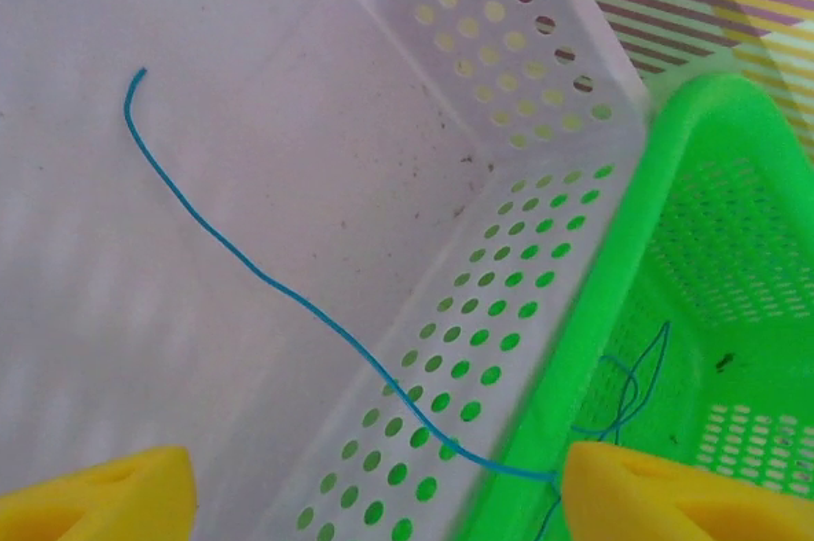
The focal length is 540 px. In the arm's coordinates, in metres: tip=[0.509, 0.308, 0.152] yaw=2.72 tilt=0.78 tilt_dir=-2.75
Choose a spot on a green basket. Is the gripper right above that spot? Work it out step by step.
Green basket: pixel (707, 253)
Spot straight below the gripper: (185, 391)
Gap right in the image ≈ 0.278 m
Gap up in the image ≈ 0.059 m
Image right, in the arm's axes = (cos(yaw), sin(yaw)) = (cos(2.72), sin(2.72)) = (-0.912, 0.409)
Image up, in the arm's axes = (-sin(yaw), cos(yaw)) = (-0.409, -0.912)
Move = gap right · image right + gap up · image up = 0.278 · (-0.912, 0.409) + 0.059 · (-0.409, -0.912) = (-0.278, 0.060) m
Goal = tip + move = (0.509, 0.308) + (-0.278, 0.060) = (0.231, 0.368) m
Distance to move = √((-0.278)² + 0.060²) = 0.284 m
Lined up (within 0.02 m)? 0.284 ≥ 0.02, so no
